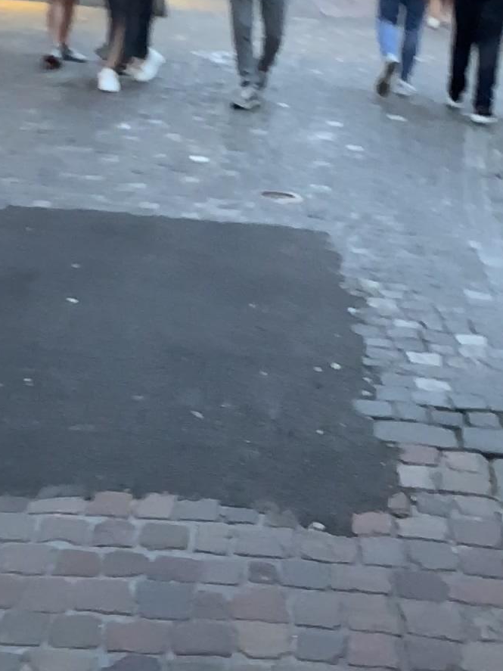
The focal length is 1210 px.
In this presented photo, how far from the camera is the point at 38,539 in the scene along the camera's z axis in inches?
95.4

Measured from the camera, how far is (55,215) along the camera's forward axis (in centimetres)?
459

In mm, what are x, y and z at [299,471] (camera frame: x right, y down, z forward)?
(109, 304, 2792)

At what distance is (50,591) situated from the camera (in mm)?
2260

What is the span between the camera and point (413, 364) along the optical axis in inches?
136

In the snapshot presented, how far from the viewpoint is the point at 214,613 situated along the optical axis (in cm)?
223

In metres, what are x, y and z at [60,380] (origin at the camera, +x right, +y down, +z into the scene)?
(-0.49, 0.11, 3.15)

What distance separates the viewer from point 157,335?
351cm

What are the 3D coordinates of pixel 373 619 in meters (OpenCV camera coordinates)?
(0.22, 0.50, 2.26)

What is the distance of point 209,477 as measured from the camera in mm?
2731

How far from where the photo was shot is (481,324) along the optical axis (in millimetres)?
3816

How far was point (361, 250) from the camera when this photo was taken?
4486 mm
